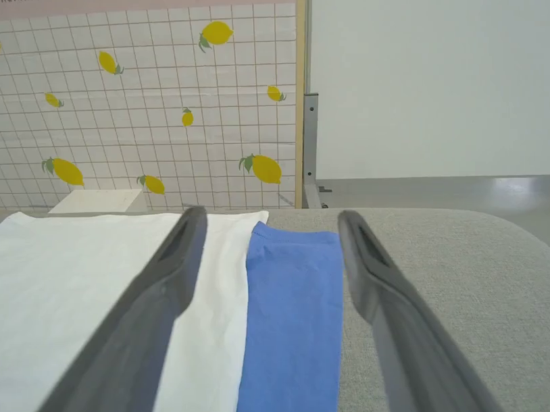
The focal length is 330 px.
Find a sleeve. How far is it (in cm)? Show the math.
Pixel: (293, 310)
Edges: (247, 327), (342, 333)
Size in the image = √((342 - 247)² + (333 - 327)²) = 95 px
Actual size ≈ 7.6 cm
Depth = focal length · actual size / size in the image = 330 · 7.6 / 95 = 26.4 cm
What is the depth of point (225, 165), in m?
0.94
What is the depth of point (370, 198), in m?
1.19
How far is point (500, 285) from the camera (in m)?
0.32
